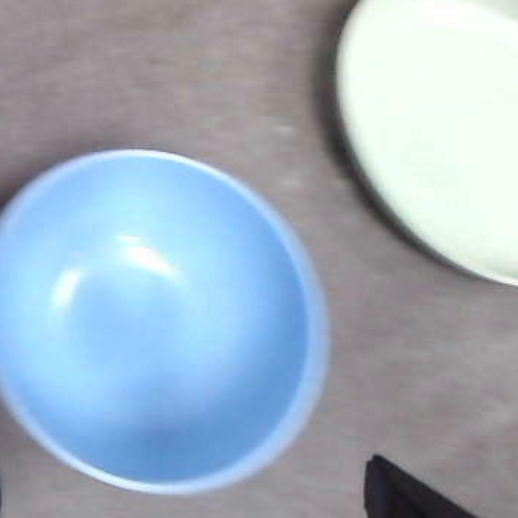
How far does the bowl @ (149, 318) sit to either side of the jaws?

left by 1.7 cm

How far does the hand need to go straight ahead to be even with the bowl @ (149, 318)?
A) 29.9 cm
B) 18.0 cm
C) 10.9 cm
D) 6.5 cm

B) 18.0 cm

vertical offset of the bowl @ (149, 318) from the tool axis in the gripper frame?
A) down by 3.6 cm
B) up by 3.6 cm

A) down by 3.6 cm

